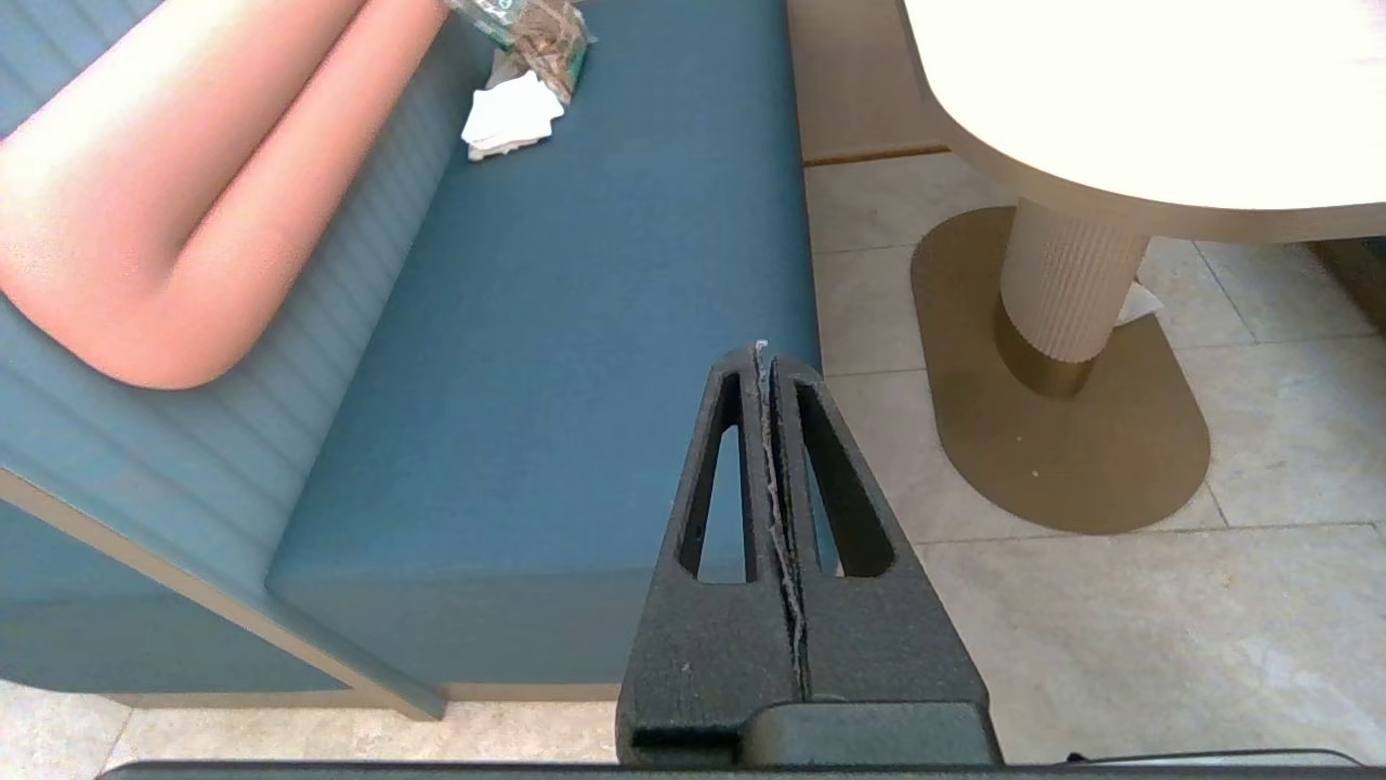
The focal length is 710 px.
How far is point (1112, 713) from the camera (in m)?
0.858
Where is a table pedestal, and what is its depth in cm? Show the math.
Location: (1066, 407)
Endpoints: (935, 407), (1163, 336)
Size in the image = √((1163 - 935)² + (407 - 336)²) = 239 px
True size ≈ 39.8 cm
Distance from the camera = focal length × true size / size in the image = 710 × 39.8 / 239 = 118.2 cm
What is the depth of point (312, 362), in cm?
79.5
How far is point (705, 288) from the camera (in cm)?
79.8
